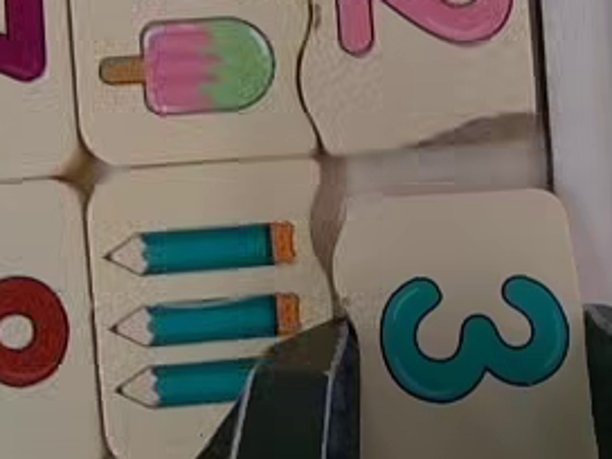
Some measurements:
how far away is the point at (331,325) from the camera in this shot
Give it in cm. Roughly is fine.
10 centimetres
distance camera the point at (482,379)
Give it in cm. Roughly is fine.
10 centimetres
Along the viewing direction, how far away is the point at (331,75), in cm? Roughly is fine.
11 centimetres
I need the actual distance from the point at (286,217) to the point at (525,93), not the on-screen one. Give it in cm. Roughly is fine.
3 centimetres
